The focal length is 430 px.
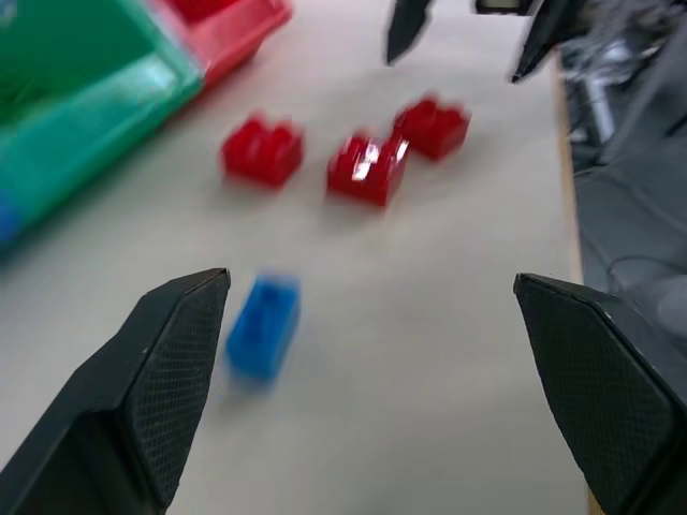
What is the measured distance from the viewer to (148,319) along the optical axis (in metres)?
0.070

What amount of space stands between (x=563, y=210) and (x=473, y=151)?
0.063 m

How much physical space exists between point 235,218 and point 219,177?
34 millimetres

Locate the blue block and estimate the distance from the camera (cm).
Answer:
(263, 328), 14.1 cm

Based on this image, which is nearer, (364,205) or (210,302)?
(210,302)

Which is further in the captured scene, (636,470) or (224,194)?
(224,194)

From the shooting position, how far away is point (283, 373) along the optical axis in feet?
0.499

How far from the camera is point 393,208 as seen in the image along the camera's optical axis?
21.6cm

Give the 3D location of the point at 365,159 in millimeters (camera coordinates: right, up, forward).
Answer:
(11, 49, 209)

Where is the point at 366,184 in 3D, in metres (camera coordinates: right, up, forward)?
(0.011, 0.036, 0.206)

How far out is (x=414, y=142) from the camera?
243 millimetres

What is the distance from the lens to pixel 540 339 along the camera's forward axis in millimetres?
90

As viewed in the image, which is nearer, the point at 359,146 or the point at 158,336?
the point at 158,336

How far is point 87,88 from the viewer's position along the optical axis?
0.189 m

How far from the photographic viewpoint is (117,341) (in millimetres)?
65

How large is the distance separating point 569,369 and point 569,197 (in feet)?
0.578

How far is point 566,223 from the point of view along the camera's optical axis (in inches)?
8.35

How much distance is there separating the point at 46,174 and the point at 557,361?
18.8 cm
